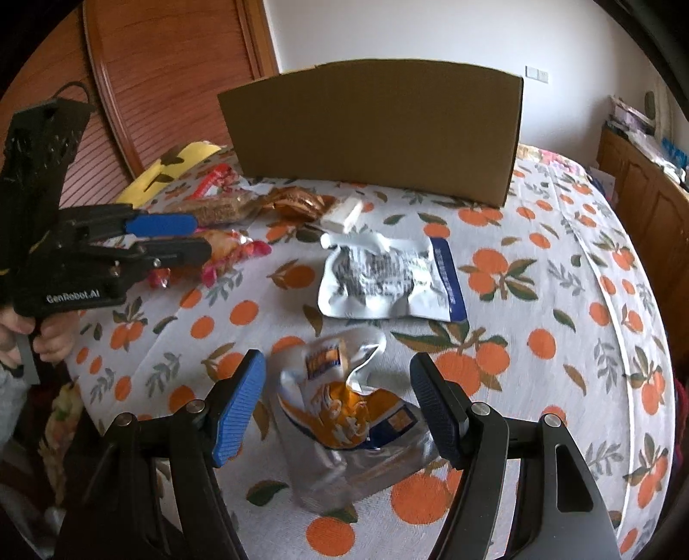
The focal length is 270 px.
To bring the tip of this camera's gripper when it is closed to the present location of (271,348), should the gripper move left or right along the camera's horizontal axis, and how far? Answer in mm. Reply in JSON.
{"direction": "left", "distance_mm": 38}

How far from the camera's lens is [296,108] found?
208 mm

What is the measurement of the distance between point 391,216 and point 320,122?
11.1 centimetres

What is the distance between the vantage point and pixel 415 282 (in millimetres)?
144

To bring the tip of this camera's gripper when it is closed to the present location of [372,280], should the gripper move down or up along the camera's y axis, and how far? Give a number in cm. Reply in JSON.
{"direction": "up", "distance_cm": 3.9}

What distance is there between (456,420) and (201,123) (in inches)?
41.99

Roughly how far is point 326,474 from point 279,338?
0.080m

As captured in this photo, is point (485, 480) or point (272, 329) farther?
point (272, 329)

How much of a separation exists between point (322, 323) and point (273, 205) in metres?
0.114

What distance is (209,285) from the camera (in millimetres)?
176

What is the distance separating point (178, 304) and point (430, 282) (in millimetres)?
180

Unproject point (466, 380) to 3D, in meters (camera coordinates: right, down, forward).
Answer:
(0.064, 0.047, 0.114)

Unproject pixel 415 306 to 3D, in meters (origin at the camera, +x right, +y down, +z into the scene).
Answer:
(0.042, 0.012, 0.137)

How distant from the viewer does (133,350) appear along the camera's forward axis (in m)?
0.152

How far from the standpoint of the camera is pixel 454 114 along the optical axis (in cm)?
15.8

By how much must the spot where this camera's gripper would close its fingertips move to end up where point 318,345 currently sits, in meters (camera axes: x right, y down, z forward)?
(-0.011, -0.006, 0.002)

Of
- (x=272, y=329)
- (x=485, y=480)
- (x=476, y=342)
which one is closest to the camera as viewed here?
(x=485, y=480)

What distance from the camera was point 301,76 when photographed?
178 mm

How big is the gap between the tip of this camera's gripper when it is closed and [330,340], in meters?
0.010

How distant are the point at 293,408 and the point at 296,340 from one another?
42 millimetres

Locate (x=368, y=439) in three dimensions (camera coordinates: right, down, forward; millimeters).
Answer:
(12, 63, 94)

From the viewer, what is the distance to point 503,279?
15.1 centimetres

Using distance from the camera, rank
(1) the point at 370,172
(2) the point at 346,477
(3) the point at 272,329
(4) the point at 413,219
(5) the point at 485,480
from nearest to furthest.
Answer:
1. (5) the point at 485,480
2. (2) the point at 346,477
3. (3) the point at 272,329
4. (4) the point at 413,219
5. (1) the point at 370,172

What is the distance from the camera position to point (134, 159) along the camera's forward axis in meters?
0.554

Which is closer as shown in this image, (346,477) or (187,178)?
(346,477)

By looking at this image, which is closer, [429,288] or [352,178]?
[429,288]

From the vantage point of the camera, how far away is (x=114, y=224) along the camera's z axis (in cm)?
14.3
